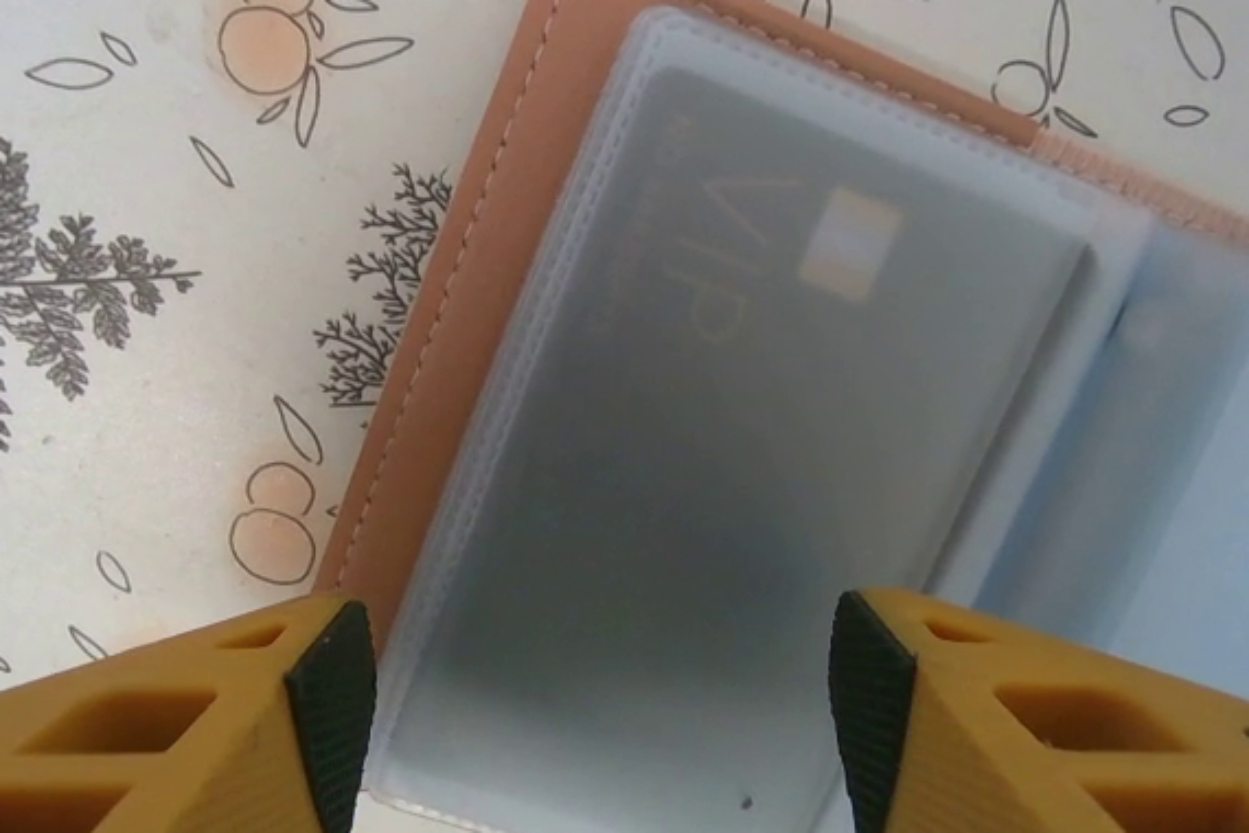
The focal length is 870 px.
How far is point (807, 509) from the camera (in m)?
0.100
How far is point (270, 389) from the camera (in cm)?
10.4
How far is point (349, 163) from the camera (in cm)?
9.9
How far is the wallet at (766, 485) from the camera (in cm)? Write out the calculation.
Actual size ~ 9.1 cm
Edges: (407, 325), (1104, 636)
Size in the image = sqrt((1104 - 407)**2 + (636 - 325)**2) = 763 px
Depth = focal length * actual size / size in the image = 870 * 9.1 / 763 = 10.4 cm
